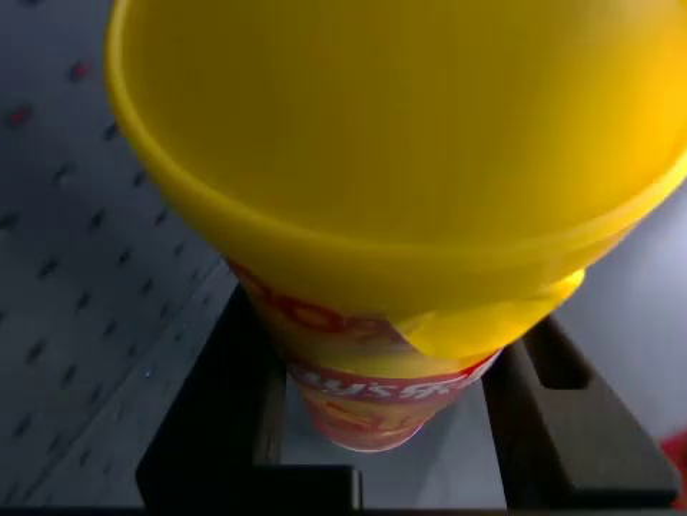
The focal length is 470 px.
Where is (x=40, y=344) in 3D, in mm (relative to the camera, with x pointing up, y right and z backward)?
(-37, -131, -198)

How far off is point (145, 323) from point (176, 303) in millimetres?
21

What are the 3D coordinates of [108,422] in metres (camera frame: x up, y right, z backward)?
(-0.088, -0.127, -0.247)

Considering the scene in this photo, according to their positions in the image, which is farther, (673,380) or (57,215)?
(673,380)

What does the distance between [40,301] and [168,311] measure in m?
0.074

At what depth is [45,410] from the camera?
8.32 inches

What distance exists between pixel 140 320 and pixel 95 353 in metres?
0.027

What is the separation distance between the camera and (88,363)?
0.733 feet

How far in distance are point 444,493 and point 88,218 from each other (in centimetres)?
21.4

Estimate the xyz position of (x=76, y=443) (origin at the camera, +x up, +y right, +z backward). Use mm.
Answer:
(-94, -136, -233)

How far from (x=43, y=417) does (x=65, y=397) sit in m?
0.012

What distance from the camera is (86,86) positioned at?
178 mm

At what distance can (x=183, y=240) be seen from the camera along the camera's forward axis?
9.78 inches

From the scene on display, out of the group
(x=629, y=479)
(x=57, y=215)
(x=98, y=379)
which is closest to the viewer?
(x=629, y=479)

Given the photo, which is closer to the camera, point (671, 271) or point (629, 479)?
point (629, 479)

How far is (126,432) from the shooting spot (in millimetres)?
261

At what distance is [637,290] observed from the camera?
0.293 m

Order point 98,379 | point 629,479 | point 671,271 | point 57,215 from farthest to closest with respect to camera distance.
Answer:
point 671,271 → point 98,379 → point 57,215 → point 629,479

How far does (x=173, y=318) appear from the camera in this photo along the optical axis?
0.264 meters

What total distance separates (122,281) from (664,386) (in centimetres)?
29.3

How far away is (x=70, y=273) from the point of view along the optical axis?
0.200 meters

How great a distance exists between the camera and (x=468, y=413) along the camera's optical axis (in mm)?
257
